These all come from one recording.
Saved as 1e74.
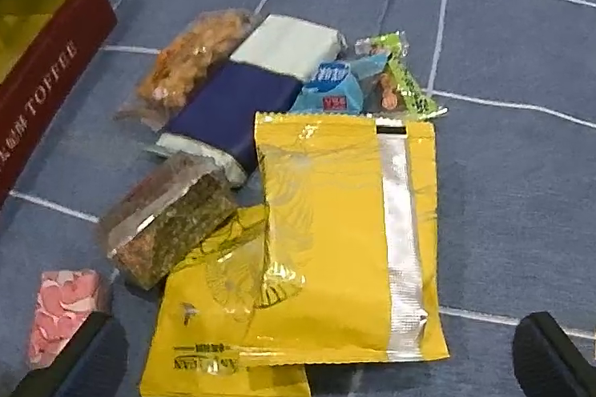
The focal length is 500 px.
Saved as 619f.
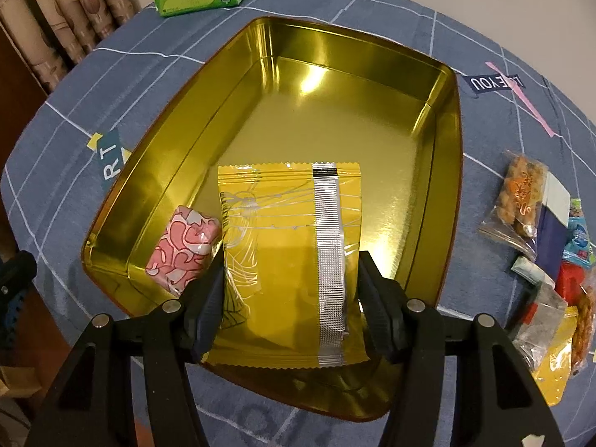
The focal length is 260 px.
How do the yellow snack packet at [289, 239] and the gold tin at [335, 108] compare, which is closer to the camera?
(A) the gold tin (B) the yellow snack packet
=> (B)
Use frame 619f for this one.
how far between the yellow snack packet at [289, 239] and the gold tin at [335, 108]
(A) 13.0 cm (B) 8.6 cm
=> (A)
